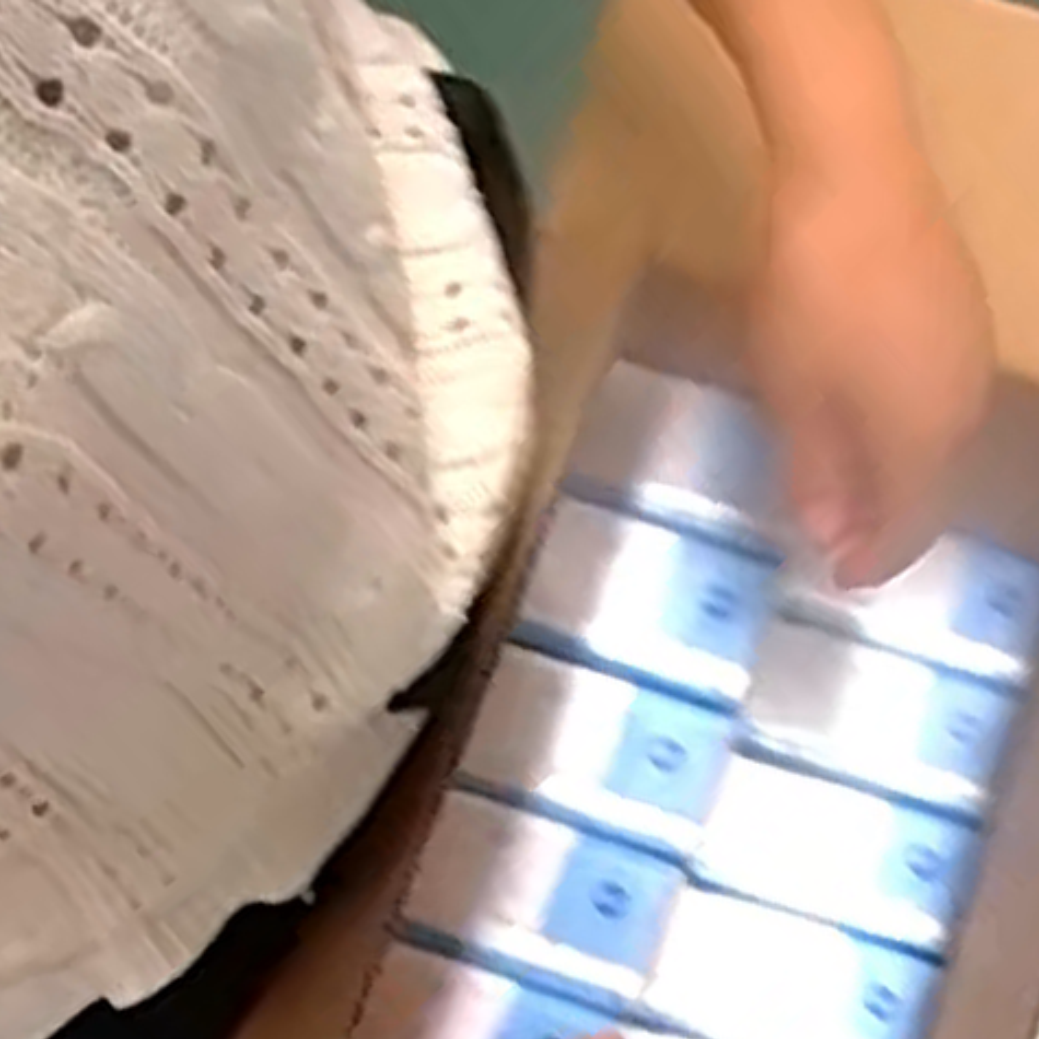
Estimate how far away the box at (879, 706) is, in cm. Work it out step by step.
Opposite edges: (752, 677), (1000, 760)
Physical size ≈ 12.1 cm
Apparent size = √((1000 − 752)² + (760 − 677)²) = 262 px
Focal length ≈ 1690 px
Distance from the camera = focal length × physical size ÷ apparent size = 1690 × 12.1 ÷ 262 = 78.0 cm
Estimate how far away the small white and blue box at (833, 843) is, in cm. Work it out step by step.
Opposite edges: (707, 812), (963, 895)
Physical size ≈ 12.2 cm
Apparent size = √((963 − 707)² + (895 − 812)²) = 269 px
Distance from the camera = focal length × physical size ÷ apparent size = 1690 × 12.2 ÷ 269 = 76.6 cm
